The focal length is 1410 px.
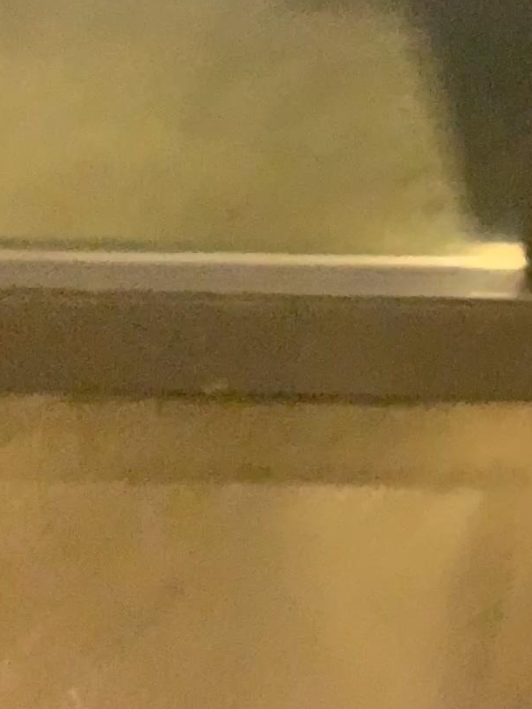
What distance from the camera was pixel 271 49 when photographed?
1.89 m

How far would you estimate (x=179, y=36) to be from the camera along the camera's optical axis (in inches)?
75.1

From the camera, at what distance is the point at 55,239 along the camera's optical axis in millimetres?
1691

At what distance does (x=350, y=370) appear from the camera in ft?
4.99

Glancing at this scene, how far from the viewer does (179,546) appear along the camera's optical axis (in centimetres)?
148

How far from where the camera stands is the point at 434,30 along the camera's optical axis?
1.90 meters

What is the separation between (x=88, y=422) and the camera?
62.1 inches

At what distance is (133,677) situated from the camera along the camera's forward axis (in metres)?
1.40

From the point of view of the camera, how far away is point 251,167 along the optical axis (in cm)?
176

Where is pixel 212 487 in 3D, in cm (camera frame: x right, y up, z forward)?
(-6, -14, 152)
